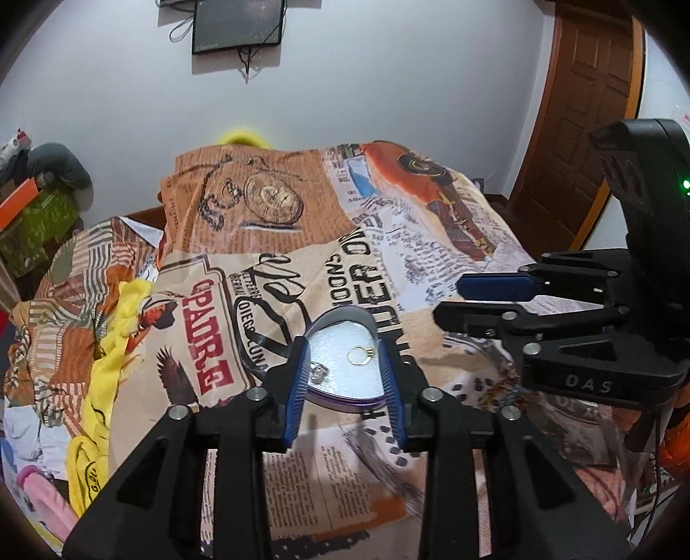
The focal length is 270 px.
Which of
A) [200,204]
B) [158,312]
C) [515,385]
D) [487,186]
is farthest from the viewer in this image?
[487,186]

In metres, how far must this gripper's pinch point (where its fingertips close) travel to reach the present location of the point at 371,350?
0.12

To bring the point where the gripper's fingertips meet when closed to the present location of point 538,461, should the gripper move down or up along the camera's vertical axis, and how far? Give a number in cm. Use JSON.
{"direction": "down", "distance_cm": 1.6}

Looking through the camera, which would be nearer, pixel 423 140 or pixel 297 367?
pixel 297 367

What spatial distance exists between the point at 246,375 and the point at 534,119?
237.1cm

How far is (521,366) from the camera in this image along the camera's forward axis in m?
0.08

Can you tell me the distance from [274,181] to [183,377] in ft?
1.46

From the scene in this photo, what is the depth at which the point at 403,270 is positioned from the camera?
349 millimetres

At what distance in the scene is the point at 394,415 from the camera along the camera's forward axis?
0.261 feet

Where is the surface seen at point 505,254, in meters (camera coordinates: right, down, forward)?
(0.280, -0.041, 0.406)

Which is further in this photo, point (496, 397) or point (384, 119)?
point (384, 119)

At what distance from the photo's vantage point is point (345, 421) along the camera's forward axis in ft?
0.70

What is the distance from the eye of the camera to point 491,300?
15.5 cm

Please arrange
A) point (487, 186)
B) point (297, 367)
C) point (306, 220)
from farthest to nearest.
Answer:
1. point (487, 186)
2. point (306, 220)
3. point (297, 367)

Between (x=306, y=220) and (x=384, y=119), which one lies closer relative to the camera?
(x=306, y=220)

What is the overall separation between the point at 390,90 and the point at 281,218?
3.841 feet

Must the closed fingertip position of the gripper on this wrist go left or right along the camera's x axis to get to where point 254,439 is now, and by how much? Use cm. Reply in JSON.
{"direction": "left", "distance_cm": 2.6}

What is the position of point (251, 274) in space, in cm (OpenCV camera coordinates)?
(-12.7, -0.5, 34.0)

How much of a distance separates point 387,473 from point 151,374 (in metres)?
0.24

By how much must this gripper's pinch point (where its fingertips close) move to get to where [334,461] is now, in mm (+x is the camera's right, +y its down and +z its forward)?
(-10, 116, 49)

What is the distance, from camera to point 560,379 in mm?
67

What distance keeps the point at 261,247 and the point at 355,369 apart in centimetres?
29.7

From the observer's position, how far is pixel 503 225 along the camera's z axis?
552 mm

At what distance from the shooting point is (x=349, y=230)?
50.4 cm

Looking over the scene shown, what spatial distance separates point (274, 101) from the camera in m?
1.04

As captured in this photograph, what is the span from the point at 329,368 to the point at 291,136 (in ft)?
4.25

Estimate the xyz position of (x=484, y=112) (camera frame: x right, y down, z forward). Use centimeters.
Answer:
(95.7, -114.2, 137.7)
